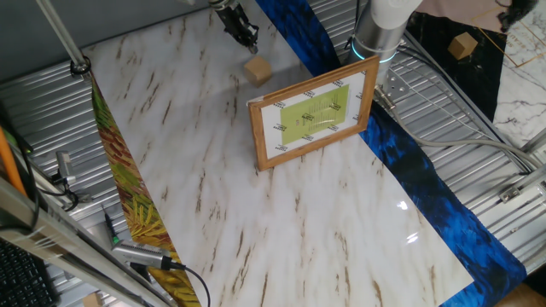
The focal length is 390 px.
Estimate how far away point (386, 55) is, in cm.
105.7
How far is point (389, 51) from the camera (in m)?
1.047
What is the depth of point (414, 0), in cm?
88.5
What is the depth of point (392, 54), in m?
1.066
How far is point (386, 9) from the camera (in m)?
0.914
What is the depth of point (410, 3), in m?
0.893
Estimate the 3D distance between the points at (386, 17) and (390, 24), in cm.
2.5
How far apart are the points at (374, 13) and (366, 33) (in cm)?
7.4
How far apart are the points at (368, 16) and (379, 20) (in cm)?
3.5
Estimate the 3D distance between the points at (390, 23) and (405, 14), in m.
0.042
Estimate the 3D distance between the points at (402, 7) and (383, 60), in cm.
18.9
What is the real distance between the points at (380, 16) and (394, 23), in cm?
4.1
